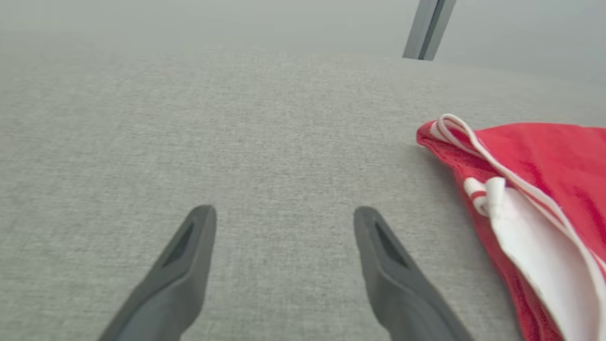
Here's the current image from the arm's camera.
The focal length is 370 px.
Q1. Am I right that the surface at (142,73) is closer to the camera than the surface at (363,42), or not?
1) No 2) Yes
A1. 2

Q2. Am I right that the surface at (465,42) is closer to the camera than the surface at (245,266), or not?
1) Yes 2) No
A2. 2

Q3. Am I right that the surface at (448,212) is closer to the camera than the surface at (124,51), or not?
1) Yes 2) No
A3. 1

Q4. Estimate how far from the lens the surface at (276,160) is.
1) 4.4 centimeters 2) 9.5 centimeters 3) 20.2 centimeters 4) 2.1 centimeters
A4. 3

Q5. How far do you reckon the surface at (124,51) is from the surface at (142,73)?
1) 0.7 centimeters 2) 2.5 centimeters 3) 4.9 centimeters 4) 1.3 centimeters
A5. 3

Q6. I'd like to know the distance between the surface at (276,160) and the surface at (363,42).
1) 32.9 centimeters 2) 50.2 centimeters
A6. 2

